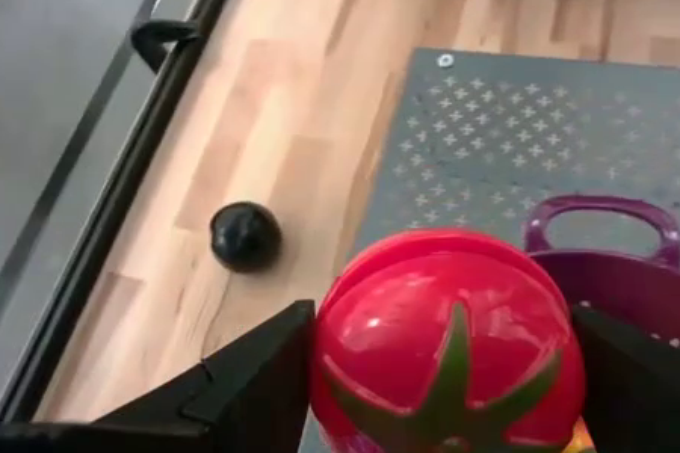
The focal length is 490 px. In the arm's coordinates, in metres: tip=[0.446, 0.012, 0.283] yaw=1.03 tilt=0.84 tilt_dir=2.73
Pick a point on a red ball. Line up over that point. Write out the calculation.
Red ball: pixel (445, 357)
Spot straight below the gripper: (441, 324)
Gap right in the picture ≈ 0.002 m
Gap up in the picture ≈ -0.013 m
Picture right, in the arm's axes = (cos(yaw), sin(yaw)) = (cos(1.03), sin(1.03)) = (0.515, 0.857)
Picture up, in the arm's axes = (-sin(yaw), cos(yaw)) = (-0.857, 0.515)
Move = gap right · picture right + gap up · picture up = 0.002 · (0.515, 0.857) + (-0.013) · (-0.857, 0.515) = (0.012, -0.005) m
New position = tip + move = (0.446, 0.012) + (0.012, -0.005) = (0.458, 0.007) m
Distance to move = √(0.012² + (-0.005)²) = 0.013 m
Lined up already (within 0.02 m)? 0.013 < 0.02, so yes
